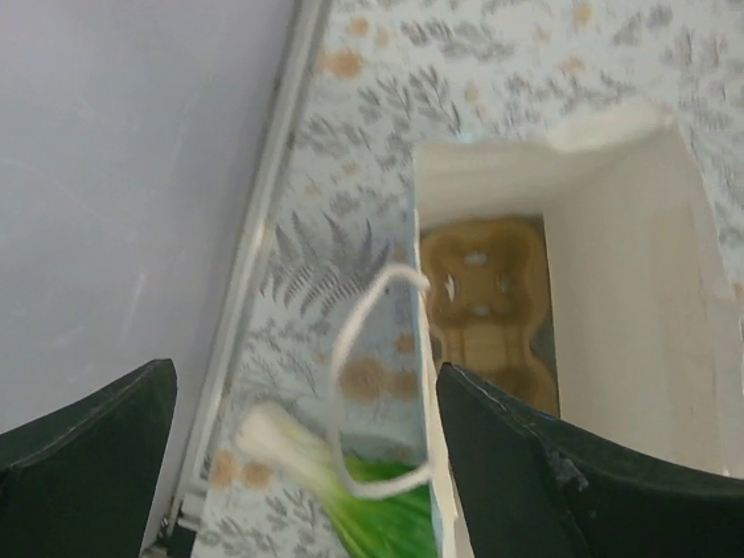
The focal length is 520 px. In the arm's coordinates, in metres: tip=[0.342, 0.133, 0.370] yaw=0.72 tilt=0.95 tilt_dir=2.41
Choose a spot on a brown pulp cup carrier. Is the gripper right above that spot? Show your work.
Brown pulp cup carrier: at (484, 266)
Where the gripper would land: (367, 353)
Offset right in the image ~ 0.101 m
Offset up in the image ~ 0.075 m
Image right, in the arm's axes = (cos(yaw), sin(yaw)) = (cos(0.72), sin(0.72)) = (0.752, 0.659)
Image up, in the arm's axes = (-sin(yaw), cos(yaw)) = (-0.659, 0.752)
Move = offset right * image right + offset up * image up = 0.101 * (0.752, 0.659) + 0.075 * (-0.659, 0.752) = (0.027, 0.123) m
Target = tip + move = (0.342, 0.133) + (0.027, 0.123) = (0.369, 0.256) m
Length of the move = sqrt(0.027**2 + 0.123**2) = 0.126 m
Lined up (within 0.02 m)? 0.126 >= 0.02, so no
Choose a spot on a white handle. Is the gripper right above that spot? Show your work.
White handle: at (361, 491)
Where the gripper would land: (367, 353)
Offset right in the image ~ -0.002 m
Offset up in the image ~ -0.111 m
Image right, in the arm's axes = (cos(yaw), sin(yaw)) = (cos(0.72), sin(0.72)) = (0.752, 0.659)
Image up, in the arm's axes = (-sin(yaw), cos(yaw)) = (-0.659, 0.752)
Move = offset right * image right + offset up * image up = -0.002 * (0.752, 0.659) + (-0.111) * (-0.659, 0.752) = (0.072, -0.085) m
Target = tip + move = (0.342, 0.133) + (0.072, -0.085) = (0.414, 0.048) m
Length of the move = sqrt(0.072**2 + (-0.085)**2) = 0.111 m
Lined up (within 0.02 m)? 0.111 >= 0.02, so no
